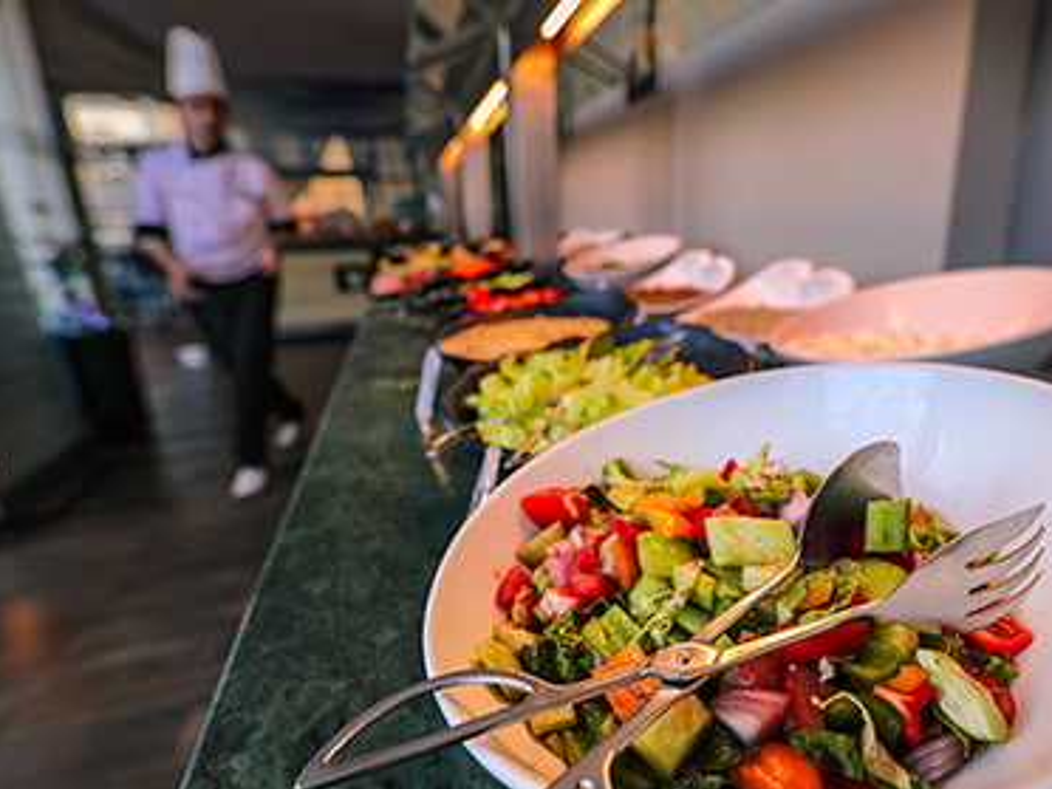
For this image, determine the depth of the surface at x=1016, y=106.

107.2 cm

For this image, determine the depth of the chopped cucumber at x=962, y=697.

28.7 cm

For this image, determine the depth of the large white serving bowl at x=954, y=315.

80.1 cm

